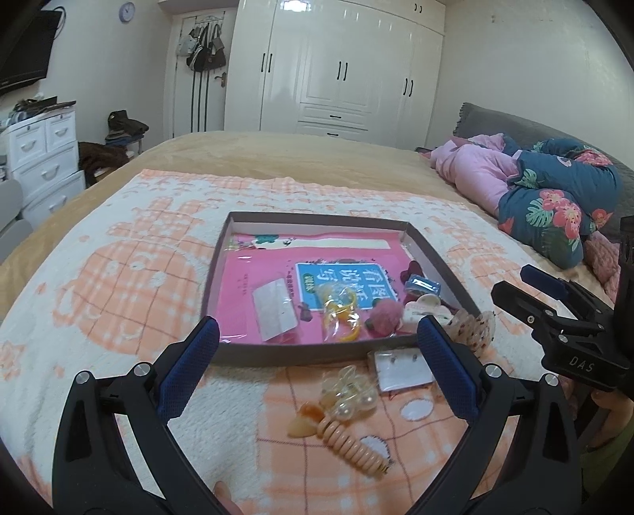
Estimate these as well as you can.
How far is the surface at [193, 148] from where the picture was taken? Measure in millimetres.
878 mm
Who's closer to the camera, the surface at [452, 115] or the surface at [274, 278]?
the surface at [274, 278]
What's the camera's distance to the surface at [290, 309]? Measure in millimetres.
230 mm
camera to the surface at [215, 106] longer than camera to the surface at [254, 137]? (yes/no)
yes
